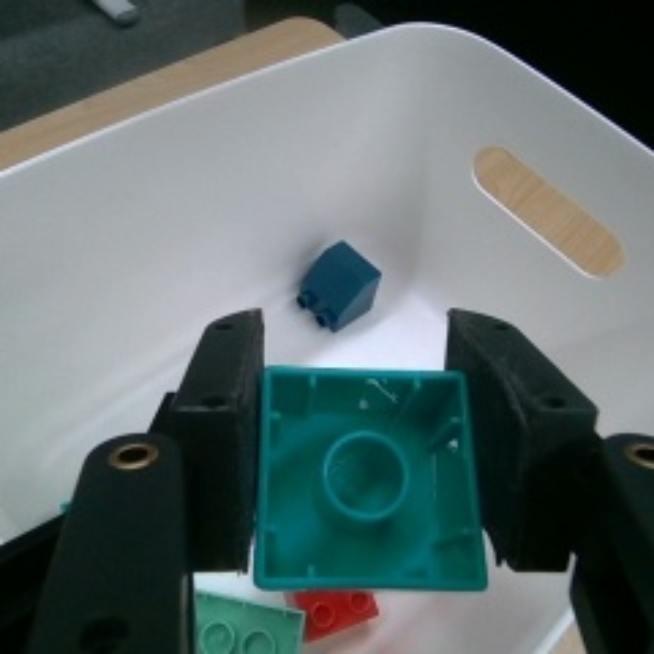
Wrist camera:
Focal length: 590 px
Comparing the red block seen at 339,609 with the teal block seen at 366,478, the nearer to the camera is the teal block.
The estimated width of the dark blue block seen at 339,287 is 4.2 centimetres.
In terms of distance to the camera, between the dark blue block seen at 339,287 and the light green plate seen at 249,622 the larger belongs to the dark blue block.
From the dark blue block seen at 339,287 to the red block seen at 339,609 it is 15.7 centimetres.
